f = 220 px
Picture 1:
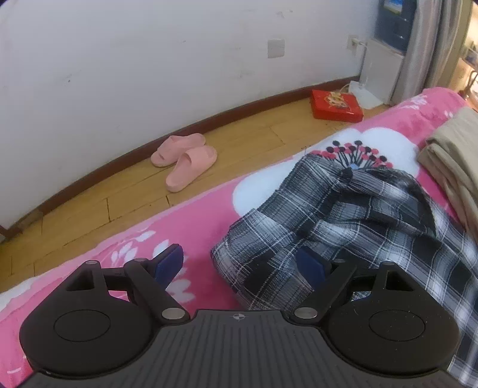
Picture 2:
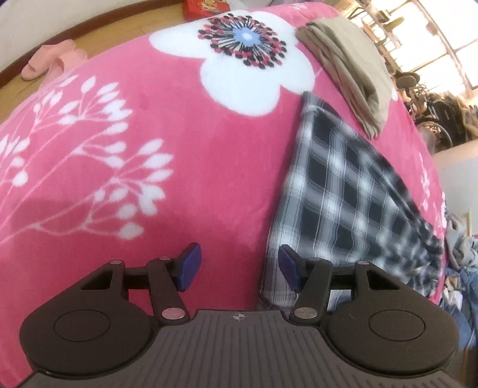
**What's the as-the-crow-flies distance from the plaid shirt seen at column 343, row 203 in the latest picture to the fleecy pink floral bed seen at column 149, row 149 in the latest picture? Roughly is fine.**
Best guess: 21 centimetres.

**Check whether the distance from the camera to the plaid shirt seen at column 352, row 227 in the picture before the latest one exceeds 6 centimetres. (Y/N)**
Y

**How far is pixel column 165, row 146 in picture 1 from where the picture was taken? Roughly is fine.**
Maybe 86 centimetres.

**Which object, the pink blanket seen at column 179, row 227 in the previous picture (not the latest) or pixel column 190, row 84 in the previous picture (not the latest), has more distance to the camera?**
Pixel column 190, row 84 in the previous picture (not the latest) is the more distant one.

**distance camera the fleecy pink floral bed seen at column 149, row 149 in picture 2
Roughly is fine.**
That's 16 centimetres.

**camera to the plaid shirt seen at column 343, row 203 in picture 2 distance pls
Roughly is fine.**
24 centimetres or so.

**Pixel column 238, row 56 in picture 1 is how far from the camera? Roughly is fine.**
Depth: 74 centimetres.

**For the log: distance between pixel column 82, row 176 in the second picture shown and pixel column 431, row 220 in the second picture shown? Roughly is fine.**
Approximately 73 centimetres.

